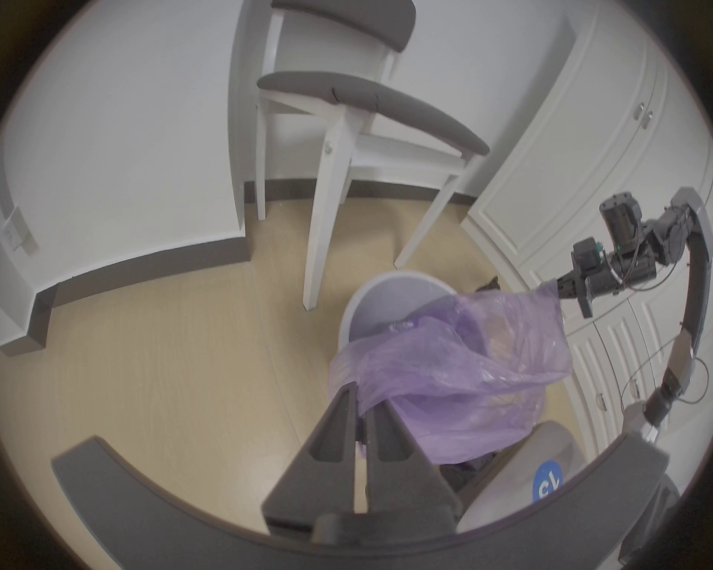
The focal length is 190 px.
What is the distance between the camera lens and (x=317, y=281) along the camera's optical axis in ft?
1.259

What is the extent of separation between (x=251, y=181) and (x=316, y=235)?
49.6 cm

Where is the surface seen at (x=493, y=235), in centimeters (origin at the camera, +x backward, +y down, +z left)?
(-82.7, -24.9, -69.1)

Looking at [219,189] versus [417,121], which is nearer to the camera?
[417,121]

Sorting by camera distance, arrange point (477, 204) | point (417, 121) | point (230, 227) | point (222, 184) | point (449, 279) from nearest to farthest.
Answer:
point (417, 121), point (222, 184), point (230, 227), point (449, 279), point (477, 204)

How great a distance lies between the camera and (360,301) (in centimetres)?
23.8

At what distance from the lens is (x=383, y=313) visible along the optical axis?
1.130 feet

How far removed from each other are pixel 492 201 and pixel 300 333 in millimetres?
1028

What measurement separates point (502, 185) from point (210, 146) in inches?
42.92

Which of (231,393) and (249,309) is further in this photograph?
(249,309)

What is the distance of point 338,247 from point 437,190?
2.537 ft

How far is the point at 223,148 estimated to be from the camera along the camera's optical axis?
25.6 cm

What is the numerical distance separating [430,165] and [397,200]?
69.4 centimetres

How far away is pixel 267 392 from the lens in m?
0.339

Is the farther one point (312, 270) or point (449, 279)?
point (449, 279)

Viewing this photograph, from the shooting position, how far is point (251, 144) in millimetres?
464

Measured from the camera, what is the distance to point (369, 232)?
0.711 meters

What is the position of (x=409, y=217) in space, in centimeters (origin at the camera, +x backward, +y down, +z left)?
(-87.1, -32.2, -25.4)

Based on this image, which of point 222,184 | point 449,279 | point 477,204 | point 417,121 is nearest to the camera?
point 417,121

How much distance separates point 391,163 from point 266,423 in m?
0.498

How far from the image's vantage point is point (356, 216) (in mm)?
748

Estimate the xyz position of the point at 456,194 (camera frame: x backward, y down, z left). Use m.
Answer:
(-1.105, -0.594, -0.652)

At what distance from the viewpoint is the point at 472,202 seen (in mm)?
1217
